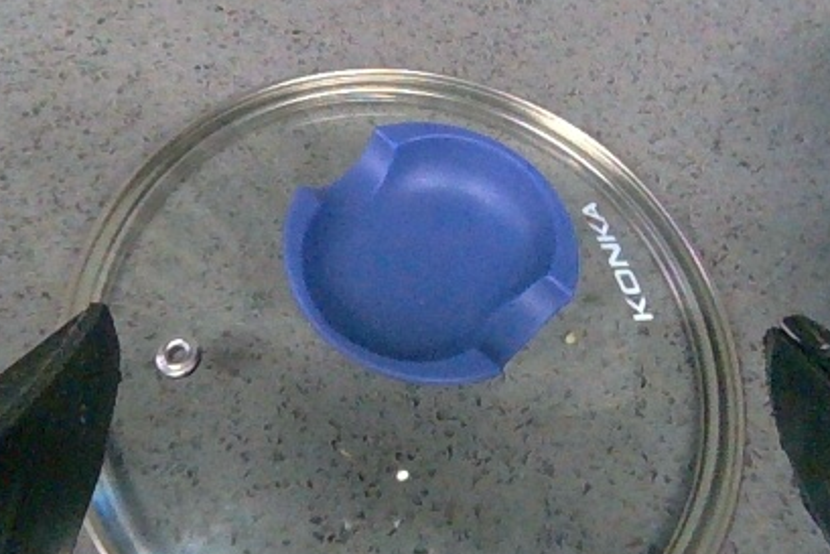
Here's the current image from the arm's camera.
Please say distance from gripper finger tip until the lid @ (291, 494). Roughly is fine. 10 cm.
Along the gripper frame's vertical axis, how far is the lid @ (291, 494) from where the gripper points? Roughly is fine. 8 cm down.
